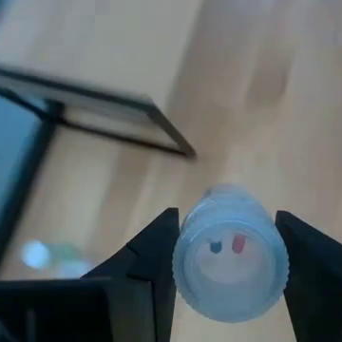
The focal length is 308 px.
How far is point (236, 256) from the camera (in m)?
0.084
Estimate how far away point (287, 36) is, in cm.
41.5
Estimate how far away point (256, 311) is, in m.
0.086
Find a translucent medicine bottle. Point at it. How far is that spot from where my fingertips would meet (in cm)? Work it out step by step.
Where the fingertips would meet: pixel (232, 227), depth ≈ 11.0 cm
Translucent medicine bottle: pixel (229, 256), depth ≈ 8.4 cm
Ahead = object depth - fingertip depth = 8.4 - 11.0 = -2.6 cm
Right of the fingertips ≈ -0.3 cm
Down from the fingertips ≈ 0.3 cm
Total distance = √(ahead² + right² + down²) = √((-2.6)² + (-0.3)² + 0.3²) = 2.6 cm
